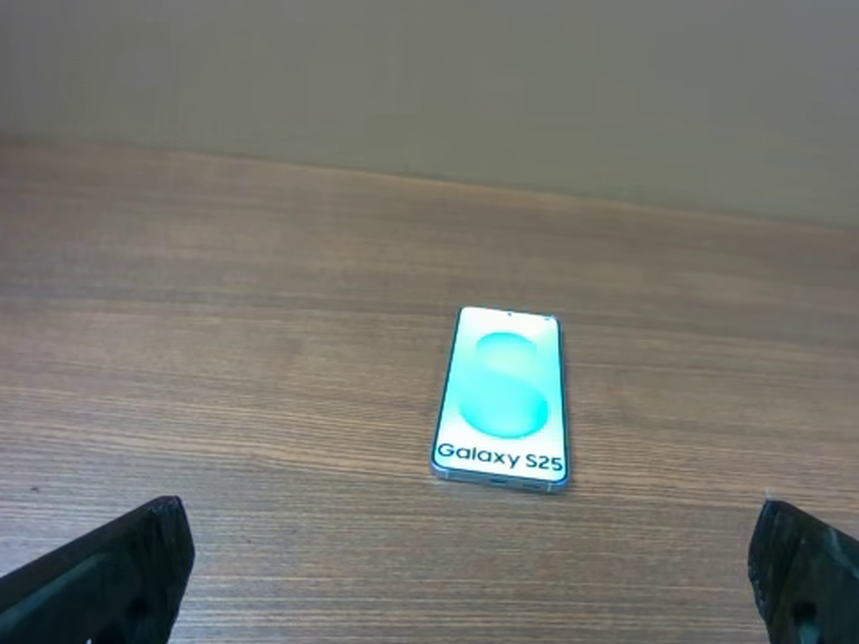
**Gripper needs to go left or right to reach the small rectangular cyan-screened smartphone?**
right

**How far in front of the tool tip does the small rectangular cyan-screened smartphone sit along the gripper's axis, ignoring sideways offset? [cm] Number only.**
18.4

